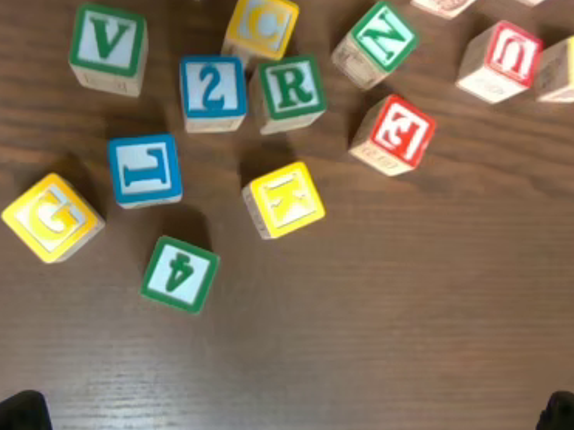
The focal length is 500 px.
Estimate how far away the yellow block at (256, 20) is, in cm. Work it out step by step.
Actual span ≈ 3.0 cm
Edges: (234, 11), (291, 34)
Span in the image = √((291 - 234)² + (34 - 11)²) = 61 px
Distance from the camera = focal length × actual span / span in the image = 500 × 3.0 / 61 = 24.6 cm
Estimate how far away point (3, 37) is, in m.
0.247
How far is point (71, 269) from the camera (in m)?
0.253
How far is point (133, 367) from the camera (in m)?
0.259
